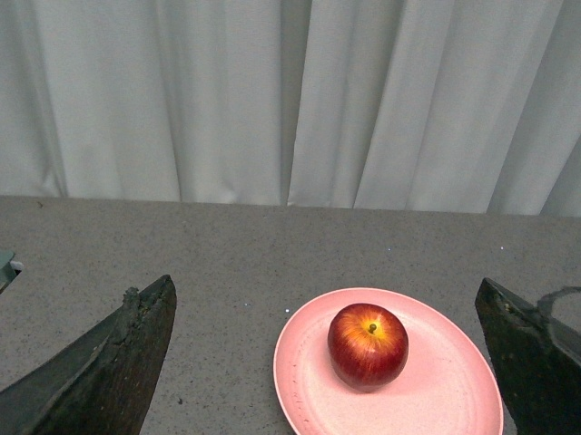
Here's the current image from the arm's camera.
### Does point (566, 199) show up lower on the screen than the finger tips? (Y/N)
N

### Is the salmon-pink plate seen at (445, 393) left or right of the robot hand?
right

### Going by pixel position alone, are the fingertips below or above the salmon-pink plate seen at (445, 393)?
above

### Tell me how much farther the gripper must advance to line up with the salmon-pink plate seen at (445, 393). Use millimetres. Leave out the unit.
153

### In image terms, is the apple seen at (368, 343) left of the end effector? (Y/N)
N

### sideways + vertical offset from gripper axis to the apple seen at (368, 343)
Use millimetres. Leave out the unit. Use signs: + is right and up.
63, -202

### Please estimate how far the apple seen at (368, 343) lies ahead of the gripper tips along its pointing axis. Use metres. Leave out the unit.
0.16

